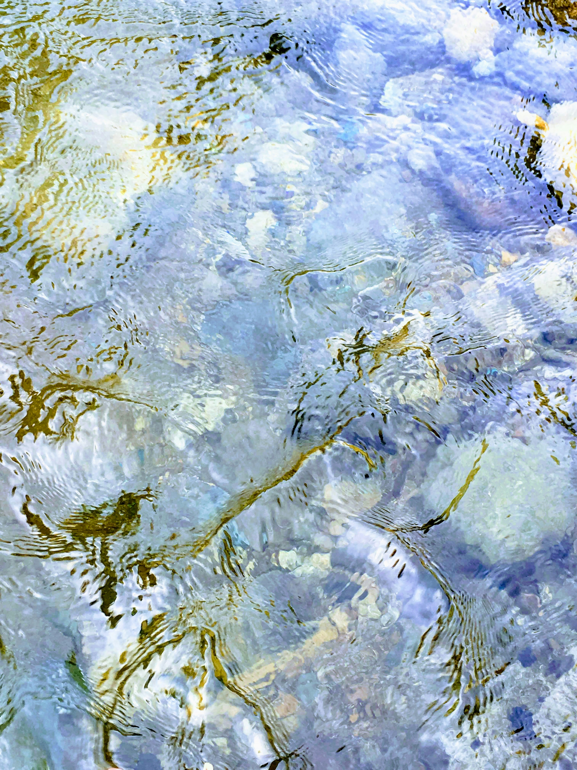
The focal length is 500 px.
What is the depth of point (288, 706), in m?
1.687
